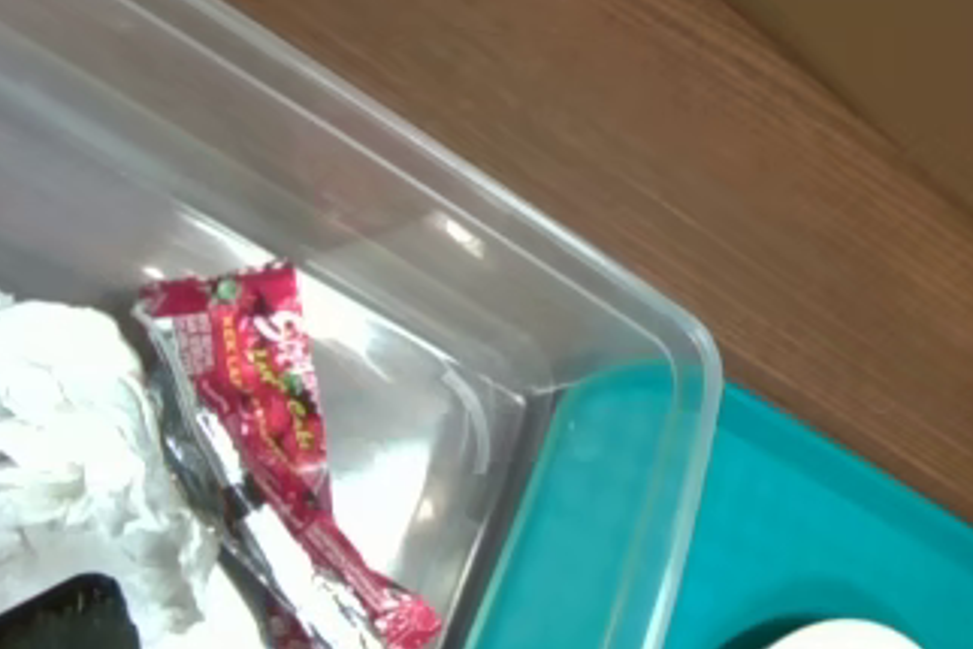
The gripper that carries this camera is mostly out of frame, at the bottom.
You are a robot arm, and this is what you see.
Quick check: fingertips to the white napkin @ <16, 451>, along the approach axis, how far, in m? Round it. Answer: 0.15 m
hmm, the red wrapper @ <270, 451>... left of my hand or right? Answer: Left
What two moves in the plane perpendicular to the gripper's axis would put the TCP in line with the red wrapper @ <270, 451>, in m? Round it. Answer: Left: 0.10 m; down: 0.10 m
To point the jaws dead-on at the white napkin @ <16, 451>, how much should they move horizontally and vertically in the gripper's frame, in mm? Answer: Left: 161 mm; down: 87 mm
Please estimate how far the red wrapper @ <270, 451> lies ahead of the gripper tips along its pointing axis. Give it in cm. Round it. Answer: 16 cm
